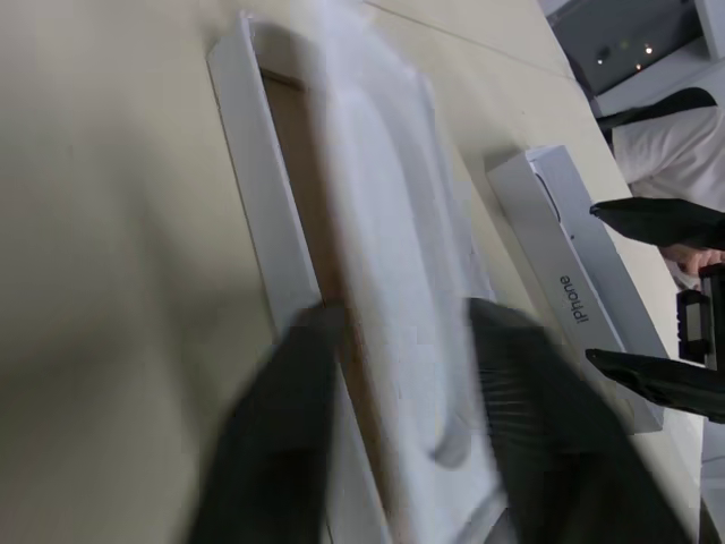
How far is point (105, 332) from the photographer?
10.6 centimetres

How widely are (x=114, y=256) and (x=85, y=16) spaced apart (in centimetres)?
7.9

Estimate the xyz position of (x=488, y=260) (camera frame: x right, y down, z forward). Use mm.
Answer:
(75, -8, 265)

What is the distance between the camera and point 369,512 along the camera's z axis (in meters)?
0.108

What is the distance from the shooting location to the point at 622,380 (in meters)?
0.200

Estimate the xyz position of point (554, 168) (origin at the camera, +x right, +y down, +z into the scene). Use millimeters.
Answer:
(149, -82, 345)

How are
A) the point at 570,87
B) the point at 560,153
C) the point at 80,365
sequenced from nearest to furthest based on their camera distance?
the point at 80,365
the point at 560,153
the point at 570,87

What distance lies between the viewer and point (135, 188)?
125 millimetres

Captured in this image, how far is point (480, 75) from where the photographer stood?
0.374 m

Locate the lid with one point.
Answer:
[391, 249]

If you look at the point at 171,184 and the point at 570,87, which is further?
the point at 570,87

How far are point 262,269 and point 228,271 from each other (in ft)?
0.034

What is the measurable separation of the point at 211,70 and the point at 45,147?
0.064 m

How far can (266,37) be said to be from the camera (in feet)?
0.507

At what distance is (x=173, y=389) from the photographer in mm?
112

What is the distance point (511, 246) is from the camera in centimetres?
29.4

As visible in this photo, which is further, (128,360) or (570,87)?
(570,87)

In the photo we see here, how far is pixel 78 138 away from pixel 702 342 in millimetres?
273
